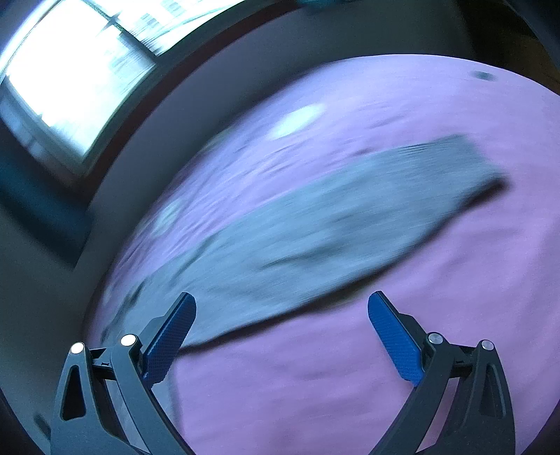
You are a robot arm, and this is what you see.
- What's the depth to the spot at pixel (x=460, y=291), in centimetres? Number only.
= 7.5
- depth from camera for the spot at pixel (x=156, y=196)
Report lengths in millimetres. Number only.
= 664
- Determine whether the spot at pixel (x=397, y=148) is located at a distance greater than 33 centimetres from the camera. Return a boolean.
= False
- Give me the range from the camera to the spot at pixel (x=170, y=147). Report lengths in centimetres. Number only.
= 61.1
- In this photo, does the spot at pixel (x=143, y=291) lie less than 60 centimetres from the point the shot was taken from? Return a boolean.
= True
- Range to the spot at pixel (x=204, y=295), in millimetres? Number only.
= 209
